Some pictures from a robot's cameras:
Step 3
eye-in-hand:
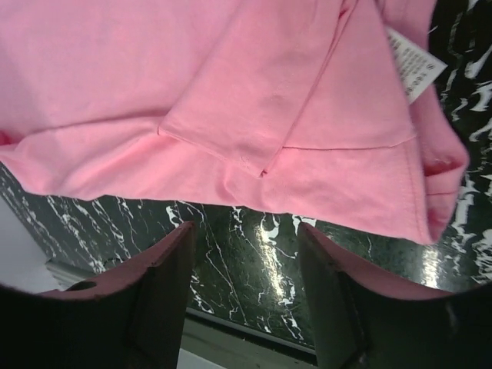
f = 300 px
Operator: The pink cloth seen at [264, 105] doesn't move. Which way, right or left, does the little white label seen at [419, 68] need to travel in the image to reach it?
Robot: left
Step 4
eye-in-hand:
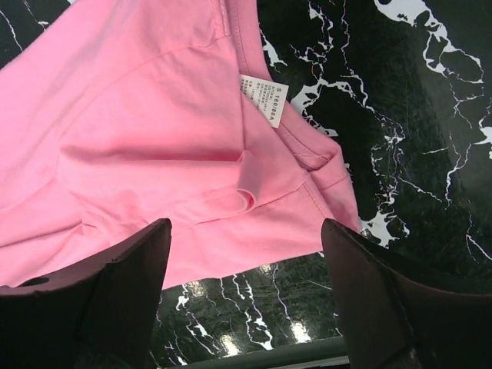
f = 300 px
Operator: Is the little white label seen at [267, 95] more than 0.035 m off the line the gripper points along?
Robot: No
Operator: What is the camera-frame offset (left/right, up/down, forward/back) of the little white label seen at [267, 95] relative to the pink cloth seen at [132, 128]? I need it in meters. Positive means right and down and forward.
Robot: [+0.11, -0.02, -0.03]
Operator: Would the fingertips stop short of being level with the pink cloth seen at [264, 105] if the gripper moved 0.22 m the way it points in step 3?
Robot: No
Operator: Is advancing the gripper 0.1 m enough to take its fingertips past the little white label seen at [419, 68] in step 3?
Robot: Yes
